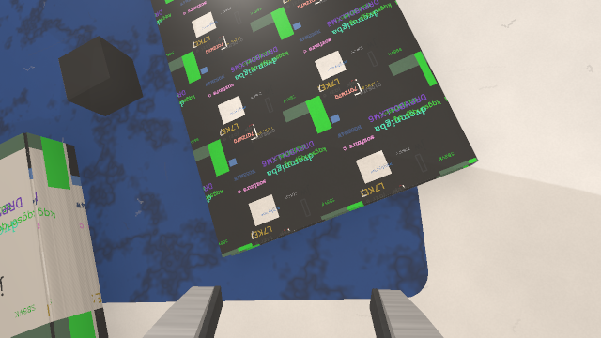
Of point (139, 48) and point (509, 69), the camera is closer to point (509, 69).
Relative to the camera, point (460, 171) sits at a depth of 150 mm.
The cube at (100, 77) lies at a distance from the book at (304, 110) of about 110 mm.
